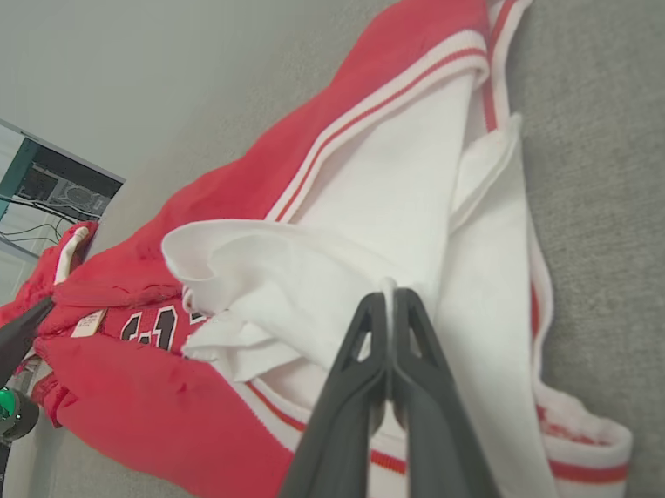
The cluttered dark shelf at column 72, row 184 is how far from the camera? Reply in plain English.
The cluttered dark shelf at column 72, row 184 has a depth from the camera of 150.7 cm.
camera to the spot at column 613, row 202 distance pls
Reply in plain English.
The camera sees the spot at column 613, row 202 at a depth of 9.8 cm.
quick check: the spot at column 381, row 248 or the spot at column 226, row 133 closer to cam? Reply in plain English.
Out of the spot at column 381, row 248 and the spot at column 226, row 133, closest to the camera is the spot at column 381, row 248.
